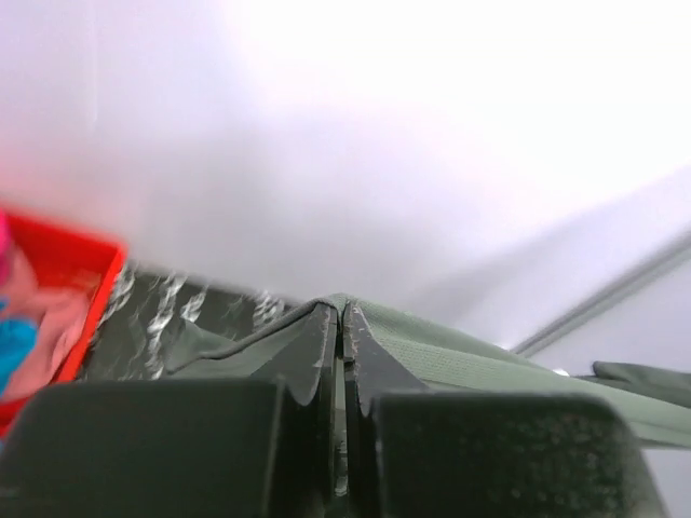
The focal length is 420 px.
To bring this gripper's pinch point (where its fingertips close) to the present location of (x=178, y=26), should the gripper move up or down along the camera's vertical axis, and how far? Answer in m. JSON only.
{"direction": "up", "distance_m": 0.254}

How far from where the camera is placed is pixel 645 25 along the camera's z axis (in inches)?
18.68

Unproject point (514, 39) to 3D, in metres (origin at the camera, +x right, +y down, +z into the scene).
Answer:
(0.187, -0.250, 0.466)

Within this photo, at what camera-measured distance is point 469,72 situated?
0.49 metres

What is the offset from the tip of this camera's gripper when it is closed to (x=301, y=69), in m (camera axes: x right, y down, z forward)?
(-0.048, -0.232, 0.311)

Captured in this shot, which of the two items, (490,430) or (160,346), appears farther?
(160,346)

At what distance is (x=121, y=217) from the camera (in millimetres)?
583

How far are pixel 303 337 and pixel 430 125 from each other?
1.589ft

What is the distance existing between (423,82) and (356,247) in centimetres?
28.5

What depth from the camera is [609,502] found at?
0.095ft

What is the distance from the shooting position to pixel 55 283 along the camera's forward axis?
566 mm

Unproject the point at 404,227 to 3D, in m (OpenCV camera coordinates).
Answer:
(0.091, -0.057, 0.671)

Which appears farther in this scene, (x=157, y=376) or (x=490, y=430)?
(x=157, y=376)

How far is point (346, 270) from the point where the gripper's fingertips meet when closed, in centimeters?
58.5

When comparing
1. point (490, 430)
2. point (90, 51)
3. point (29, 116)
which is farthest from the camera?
point (29, 116)

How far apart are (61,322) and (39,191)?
0.18 metres

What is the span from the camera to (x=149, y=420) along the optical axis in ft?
0.10

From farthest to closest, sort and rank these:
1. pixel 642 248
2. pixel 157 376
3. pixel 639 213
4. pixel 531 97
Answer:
pixel 642 248
pixel 639 213
pixel 157 376
pixel 531 97

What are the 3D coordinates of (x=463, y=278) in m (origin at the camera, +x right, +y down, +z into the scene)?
(0.221, 0.030, 0.799)

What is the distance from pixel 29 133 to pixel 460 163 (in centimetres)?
53.4

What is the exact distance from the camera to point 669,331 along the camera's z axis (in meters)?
0.78

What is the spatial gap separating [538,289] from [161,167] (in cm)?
73.2

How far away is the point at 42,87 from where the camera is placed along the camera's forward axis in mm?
440

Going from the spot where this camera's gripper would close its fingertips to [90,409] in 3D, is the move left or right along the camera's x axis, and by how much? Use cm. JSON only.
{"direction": "left", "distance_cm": 1.8}

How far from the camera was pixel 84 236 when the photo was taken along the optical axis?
56.5 cm

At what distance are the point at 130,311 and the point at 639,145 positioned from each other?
2.562ft

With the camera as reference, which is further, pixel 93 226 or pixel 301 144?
pixel 93 226
